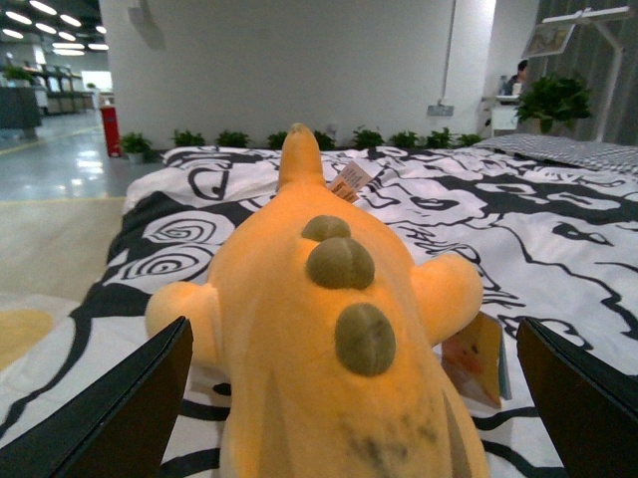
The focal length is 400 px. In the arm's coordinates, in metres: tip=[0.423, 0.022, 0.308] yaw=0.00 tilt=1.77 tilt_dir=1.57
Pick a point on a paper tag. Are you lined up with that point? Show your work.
Paper tag: pixel (349, 181)
Going straight down, the gripper lands at: (346, 392)
Error right in the picture ≈ 0.016 m
Error up in the picture ≈ 0.206 m
Picture right, in the arm's axes = (cos(yaw), sin(yaw)) = (cos(0.00), sin(0.00)) = (1.000, 0.000)
Picture up, in the arm's axes = (-sin(yaw), cos(yaw)) = (0.000, 1.000)
Move = error right * picture right + error up * picture up = 0.016 * (1.000, 0.000) + 0.206 * (0.000, 1.000) = (0.016, 0.206) m
Target = tip + move = (0.423, 0.022) + (0.016, 0.206) = (0.439, 0.228) m
Distance to move = sqrt(0.016^2 + 0.206^2) = 0.207 m
Lined up (within 0.02 m)? 0.207 >= 0.02, so no
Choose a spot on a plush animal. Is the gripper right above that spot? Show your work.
Plush animal: pixel (339, 300)
Going straight down, the gripper lands at: (346, 392)
Error right in the picture ≈ -0.001 m
Error up in the picture ≈ 0.018 m
Picture right, in the arm's axes = (cos(yaw), sin(yaw)) = (cos(0.00), sin(0.00)) = (1.000, 0.000)
Picture up, in the arm's axes = (-sin(yaw), cos(yaw)) = (0.000, 1.000)
Move = error right * picture right + error up * picture up = -0.001 * (1.000, 0.000) + 0.018 * (0.000, 1.000) = (-0.001, 0.018) m
Target = tip + move = (0.423, 0.022) + (-0.001, 0.018) = (0.422, 0.040) m
Distance to move = sqrt((-0.001)^2 + 0.018^2) = 0.018 m
Lined up (within 0.02 m)? 0.018 < 0.02, so yes
